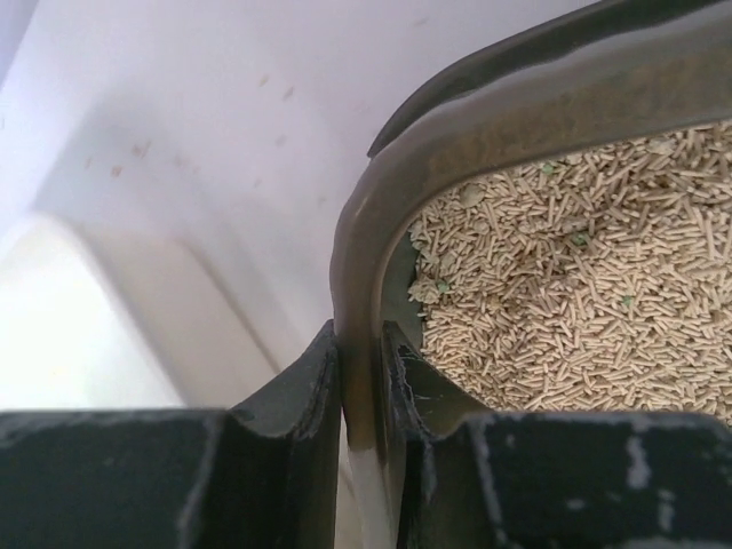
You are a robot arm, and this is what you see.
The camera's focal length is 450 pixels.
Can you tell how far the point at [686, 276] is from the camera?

Roughly 16.6 cm from the viewpoint.

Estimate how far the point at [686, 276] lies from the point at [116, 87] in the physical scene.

Estimated: 33.5 cm.

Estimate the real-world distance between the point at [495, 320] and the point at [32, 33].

37.8 cm or so.

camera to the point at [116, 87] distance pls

I'd estimate 28.9 cm.

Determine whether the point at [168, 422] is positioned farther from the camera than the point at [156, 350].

No.

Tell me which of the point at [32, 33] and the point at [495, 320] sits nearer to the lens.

The point at [495, 320] sits closer.

